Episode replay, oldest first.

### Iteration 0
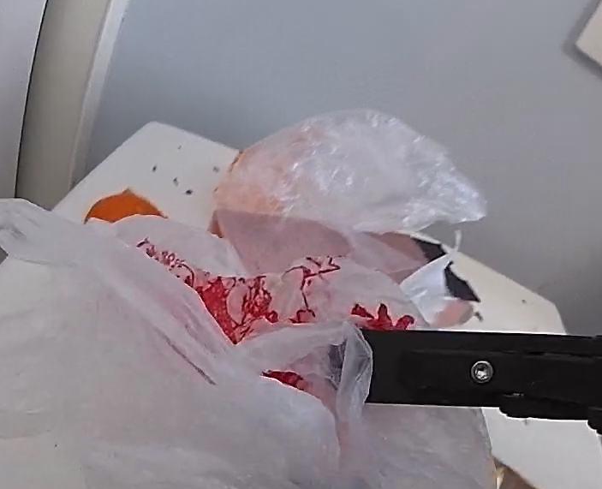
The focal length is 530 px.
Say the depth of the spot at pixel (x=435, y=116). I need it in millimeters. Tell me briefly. The depth is 416 millimeters.

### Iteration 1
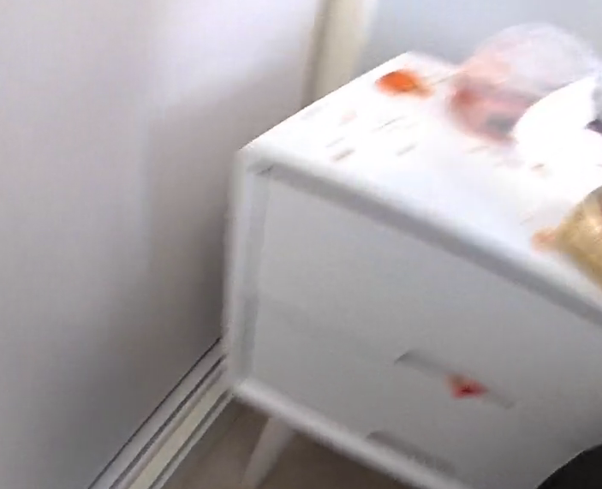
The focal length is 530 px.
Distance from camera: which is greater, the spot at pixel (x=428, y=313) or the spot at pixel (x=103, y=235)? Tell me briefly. The spot at pixel (x=103, y=235) is farther.
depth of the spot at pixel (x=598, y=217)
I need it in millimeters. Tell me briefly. I'd say 292 millimeters.

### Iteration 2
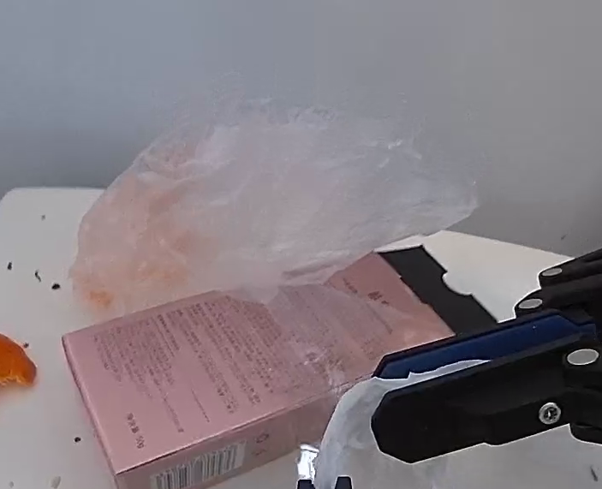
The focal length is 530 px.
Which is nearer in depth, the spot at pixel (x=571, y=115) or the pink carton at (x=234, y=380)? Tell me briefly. That would be the pink carton at (x=234, y=380).
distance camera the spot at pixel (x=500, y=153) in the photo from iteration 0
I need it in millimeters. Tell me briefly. I'd estimate 423 millimeters.

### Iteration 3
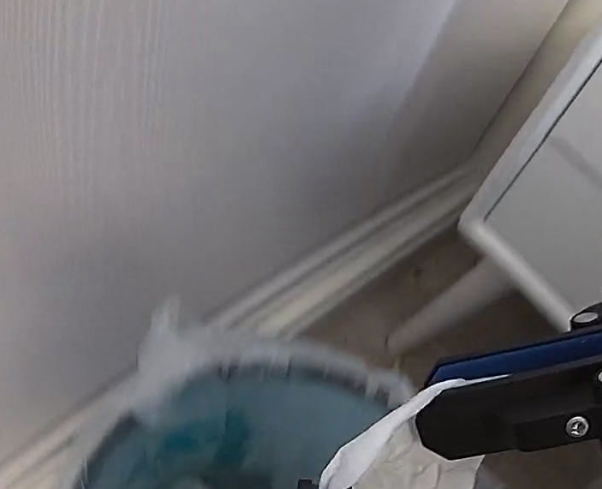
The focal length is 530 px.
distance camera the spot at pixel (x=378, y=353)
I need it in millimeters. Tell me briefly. Roughly 673 millimeters.

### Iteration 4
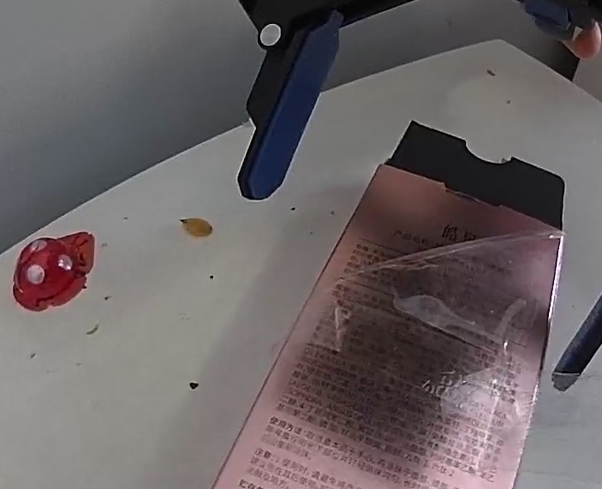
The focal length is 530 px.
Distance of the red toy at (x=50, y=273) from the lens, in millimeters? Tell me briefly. It's about 167 millimeters away.

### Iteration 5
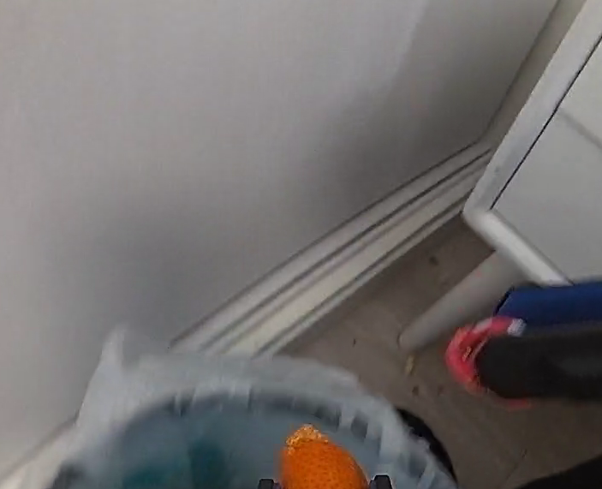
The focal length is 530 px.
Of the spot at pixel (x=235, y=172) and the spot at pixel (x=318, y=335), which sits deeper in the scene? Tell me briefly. Looks like the spot at pixel (x=318, y=335).
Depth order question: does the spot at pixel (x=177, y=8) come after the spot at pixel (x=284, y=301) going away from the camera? No
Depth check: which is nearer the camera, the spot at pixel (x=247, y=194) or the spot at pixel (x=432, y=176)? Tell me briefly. The spot at pixel (x=247, y=194) is closer to the camera.
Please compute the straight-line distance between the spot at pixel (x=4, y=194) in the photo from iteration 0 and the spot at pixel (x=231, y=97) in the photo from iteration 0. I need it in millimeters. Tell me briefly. Around 213 millimeters.
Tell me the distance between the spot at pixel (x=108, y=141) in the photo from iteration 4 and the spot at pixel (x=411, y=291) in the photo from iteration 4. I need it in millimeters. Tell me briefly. That's roughly 156 millimeters.
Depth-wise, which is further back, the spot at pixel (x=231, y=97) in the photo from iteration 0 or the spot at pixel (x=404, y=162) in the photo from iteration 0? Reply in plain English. Looks like the spot at pixel (x=231, y=97) in the photo from iteration 0.
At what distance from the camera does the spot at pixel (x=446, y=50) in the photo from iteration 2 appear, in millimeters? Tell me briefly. It's roughly 295 millimeters from the lens.
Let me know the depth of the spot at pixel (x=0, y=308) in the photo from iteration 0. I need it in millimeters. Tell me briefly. About 204 millimeters from the camera.
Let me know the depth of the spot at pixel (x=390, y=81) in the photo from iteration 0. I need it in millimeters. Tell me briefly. Maybe 408 millimeters.
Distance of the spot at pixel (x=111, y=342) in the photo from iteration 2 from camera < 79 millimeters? No
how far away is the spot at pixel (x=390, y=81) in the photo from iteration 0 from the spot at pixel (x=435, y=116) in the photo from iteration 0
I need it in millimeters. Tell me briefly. 47 millimeters
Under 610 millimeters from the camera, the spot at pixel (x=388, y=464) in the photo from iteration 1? Yes
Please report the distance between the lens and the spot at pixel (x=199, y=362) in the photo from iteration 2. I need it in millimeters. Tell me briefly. Roughly 160 millimeters from the viewpoint.
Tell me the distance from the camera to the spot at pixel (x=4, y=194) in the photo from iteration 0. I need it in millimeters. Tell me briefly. It's about 411 millimeters away.
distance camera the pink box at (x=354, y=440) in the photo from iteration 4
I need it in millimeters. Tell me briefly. The depth is 100 millimeters.
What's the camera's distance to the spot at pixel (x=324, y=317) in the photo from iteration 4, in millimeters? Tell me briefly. Somewhere near 120 millimeters.
